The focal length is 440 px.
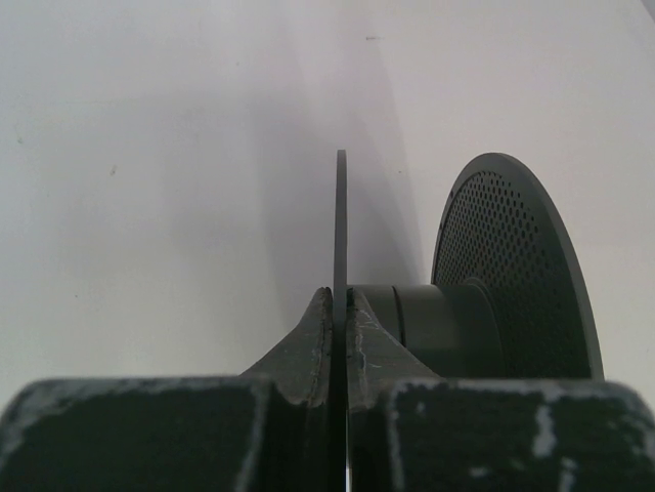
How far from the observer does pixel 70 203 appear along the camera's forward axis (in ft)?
1.049

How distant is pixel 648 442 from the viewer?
30 mm

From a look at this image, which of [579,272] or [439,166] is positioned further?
[439,166]

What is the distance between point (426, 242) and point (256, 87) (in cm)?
17.5

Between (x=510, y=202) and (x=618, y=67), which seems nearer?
(x=510, y=202)

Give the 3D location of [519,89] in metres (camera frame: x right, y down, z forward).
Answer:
(0.153, -0.124, 0.343)

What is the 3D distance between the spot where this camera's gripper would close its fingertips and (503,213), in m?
0.068

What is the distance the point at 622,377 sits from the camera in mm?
299

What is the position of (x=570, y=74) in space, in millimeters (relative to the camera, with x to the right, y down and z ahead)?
(197, -139, 346)

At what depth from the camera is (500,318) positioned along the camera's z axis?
0.509ft

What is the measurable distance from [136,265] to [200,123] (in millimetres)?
114

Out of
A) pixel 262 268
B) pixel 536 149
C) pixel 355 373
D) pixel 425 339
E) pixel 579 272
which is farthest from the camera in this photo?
pixel 536 149

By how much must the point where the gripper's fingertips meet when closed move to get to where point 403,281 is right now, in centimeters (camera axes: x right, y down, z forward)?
(5.0, 0.7, 16.2)

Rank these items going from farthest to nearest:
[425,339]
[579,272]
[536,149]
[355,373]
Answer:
[536,149] → [425,339] → [579,272] → [355,373]

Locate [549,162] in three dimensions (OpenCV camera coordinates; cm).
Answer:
(17.1, -6.4, 33.1)

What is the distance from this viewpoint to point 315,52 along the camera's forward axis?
347mm

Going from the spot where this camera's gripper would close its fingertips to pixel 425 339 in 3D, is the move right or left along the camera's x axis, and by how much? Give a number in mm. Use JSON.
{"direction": "right", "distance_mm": 30}

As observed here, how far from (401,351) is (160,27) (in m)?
0.354

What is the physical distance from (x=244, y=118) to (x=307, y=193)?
0.250 ft

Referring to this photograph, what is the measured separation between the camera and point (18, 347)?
299mm

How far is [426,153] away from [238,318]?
0.600ft

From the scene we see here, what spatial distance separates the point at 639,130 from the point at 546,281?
29.5 cm

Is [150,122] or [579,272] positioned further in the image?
[150,122]

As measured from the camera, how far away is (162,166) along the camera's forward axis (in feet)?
1.070

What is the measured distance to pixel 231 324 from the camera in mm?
304

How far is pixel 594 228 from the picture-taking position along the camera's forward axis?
320 millimetres

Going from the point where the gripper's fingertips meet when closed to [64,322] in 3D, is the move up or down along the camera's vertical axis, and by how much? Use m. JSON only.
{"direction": "down", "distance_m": 0.033}
